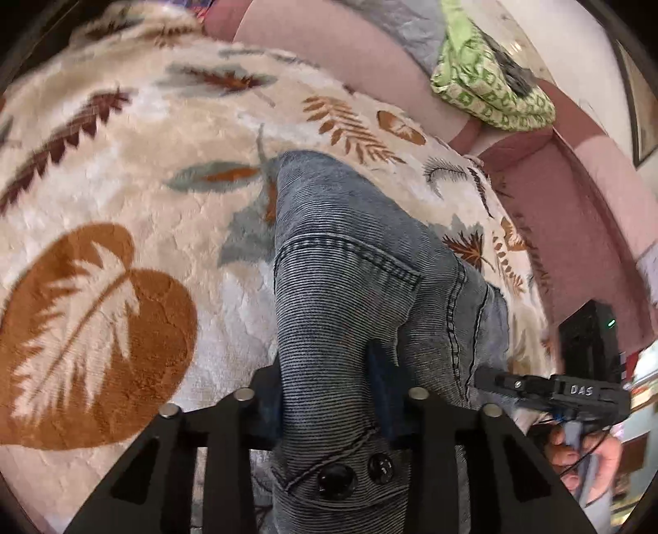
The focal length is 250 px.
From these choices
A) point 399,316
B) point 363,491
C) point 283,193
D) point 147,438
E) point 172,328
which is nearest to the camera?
point 147,438

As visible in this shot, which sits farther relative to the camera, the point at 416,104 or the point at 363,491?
the point at 416,104

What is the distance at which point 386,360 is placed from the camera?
0.309 ft

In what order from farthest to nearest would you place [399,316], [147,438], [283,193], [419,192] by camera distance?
[419,192] → [283,193] → [399,316] → [147,438]

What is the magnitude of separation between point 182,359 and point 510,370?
1.134 feet

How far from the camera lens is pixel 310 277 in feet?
0.341

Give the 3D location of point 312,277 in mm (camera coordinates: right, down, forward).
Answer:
(-7, -2, 104)

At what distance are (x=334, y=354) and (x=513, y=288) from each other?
1.401 feet

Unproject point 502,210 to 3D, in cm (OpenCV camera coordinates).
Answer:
(46.5, -19.3, 53.7)

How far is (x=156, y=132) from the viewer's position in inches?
5.34

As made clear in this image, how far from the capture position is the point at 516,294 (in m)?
0.361

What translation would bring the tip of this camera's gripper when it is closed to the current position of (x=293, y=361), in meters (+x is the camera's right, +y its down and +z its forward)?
(-0.013, -0.005, -0.041)

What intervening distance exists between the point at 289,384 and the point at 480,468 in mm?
72

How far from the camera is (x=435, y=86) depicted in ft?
1.328

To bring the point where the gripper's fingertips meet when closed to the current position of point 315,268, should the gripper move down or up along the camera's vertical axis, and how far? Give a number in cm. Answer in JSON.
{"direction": "up", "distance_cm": 4.1}

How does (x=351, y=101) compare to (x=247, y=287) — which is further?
(x=351, y=101)

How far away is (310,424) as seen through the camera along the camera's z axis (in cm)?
7.9

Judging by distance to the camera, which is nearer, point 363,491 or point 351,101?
point 363,491

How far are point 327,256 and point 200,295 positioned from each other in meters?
0.068

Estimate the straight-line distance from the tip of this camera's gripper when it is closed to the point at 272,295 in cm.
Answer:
4.2

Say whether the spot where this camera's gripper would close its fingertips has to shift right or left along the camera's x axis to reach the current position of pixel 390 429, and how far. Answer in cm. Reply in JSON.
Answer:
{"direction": "right", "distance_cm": 1.9}

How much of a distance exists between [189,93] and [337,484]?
312 mm

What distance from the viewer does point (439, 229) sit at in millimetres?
286

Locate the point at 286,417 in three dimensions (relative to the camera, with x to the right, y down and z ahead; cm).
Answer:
(-1.5, 4.9, 8.1)

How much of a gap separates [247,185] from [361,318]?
125 millimetres

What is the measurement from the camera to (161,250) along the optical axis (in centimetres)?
11.4

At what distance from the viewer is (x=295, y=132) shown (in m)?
0.220
